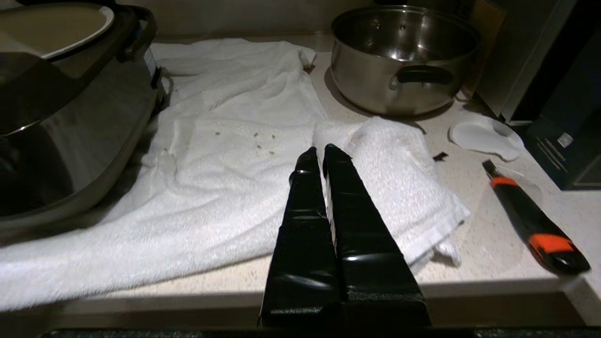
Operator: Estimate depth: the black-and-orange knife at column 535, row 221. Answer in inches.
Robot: 13.9 in
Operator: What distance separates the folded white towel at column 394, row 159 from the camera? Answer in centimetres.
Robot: 34.3 cm
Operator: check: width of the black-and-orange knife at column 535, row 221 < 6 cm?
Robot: yes
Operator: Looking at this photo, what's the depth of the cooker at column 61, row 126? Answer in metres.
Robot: 0.287 m
